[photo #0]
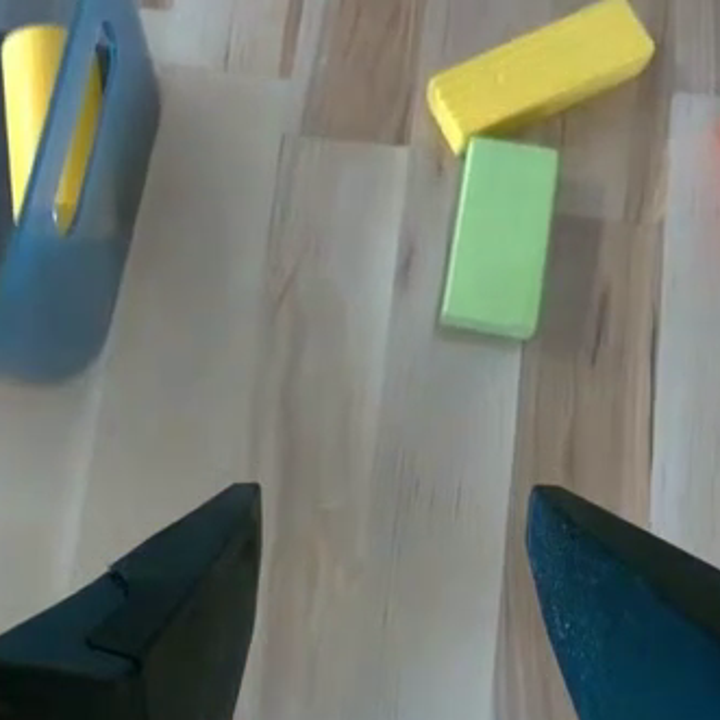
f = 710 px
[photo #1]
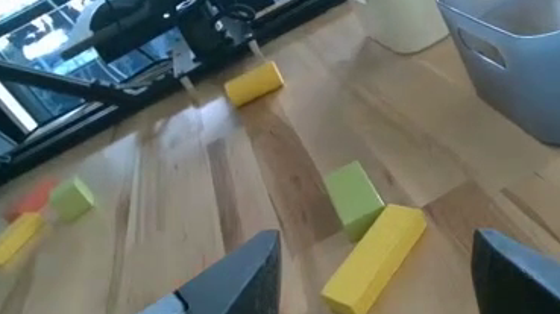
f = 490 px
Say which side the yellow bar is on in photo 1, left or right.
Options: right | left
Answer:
left
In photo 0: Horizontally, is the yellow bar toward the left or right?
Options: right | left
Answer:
right
